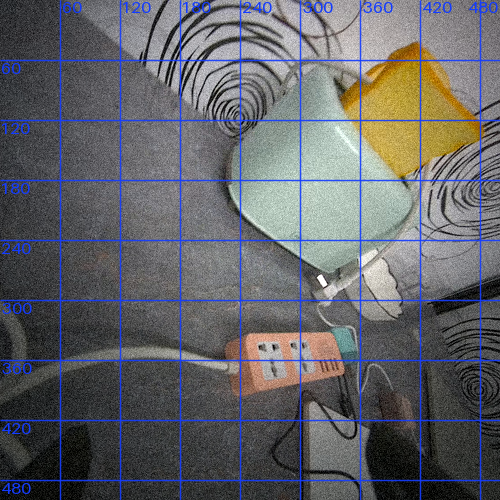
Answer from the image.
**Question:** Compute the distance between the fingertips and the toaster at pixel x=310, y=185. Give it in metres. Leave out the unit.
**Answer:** 0.293

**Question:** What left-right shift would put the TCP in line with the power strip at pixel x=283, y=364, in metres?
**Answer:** 0.057 right

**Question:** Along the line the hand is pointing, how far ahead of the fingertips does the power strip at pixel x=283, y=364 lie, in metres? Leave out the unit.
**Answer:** 0.163

